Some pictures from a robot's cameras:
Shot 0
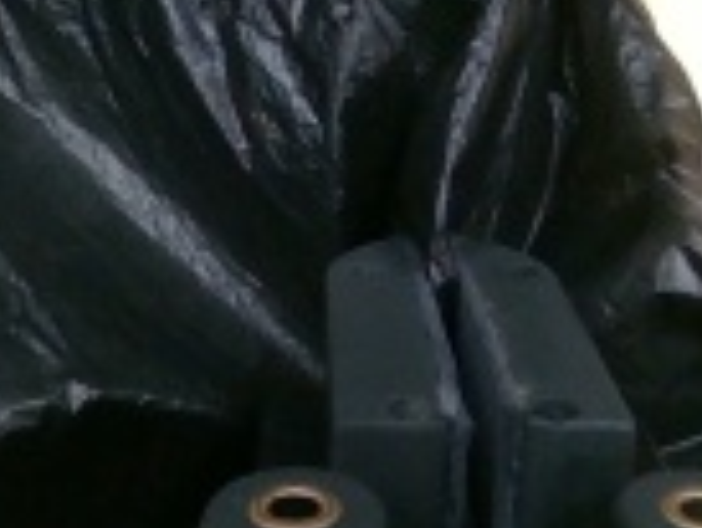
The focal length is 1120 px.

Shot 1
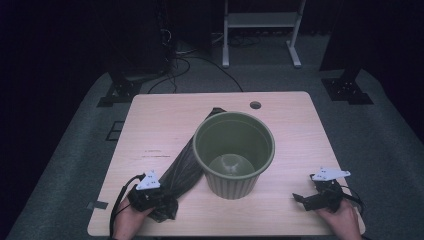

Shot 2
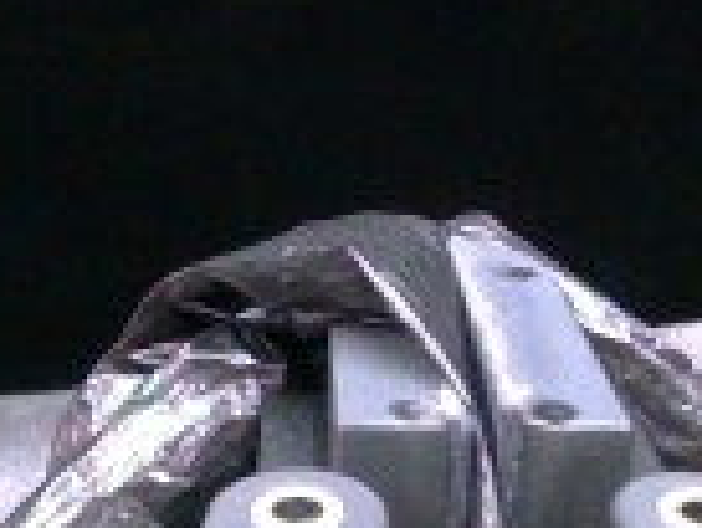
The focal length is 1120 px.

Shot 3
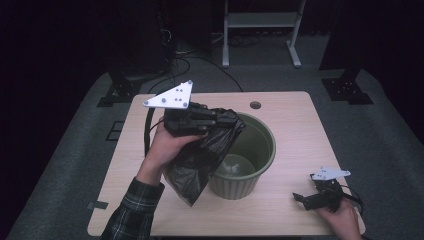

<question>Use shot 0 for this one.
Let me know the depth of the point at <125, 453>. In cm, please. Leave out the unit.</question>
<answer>9.0</answer>
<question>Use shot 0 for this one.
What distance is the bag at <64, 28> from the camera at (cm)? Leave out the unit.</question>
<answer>11.2</answer>
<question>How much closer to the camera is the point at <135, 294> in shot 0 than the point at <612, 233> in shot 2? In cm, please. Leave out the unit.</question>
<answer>133.7</answer>
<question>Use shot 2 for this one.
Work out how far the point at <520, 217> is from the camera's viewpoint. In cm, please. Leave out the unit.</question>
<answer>142.3</answer>
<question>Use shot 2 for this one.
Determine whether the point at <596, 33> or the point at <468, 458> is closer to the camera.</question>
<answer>point at <468, 458></answer>
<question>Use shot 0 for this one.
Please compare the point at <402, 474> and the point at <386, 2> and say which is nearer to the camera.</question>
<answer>point at <402, 474></answer>
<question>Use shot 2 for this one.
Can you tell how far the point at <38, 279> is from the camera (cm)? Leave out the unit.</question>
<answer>148.6</answer>
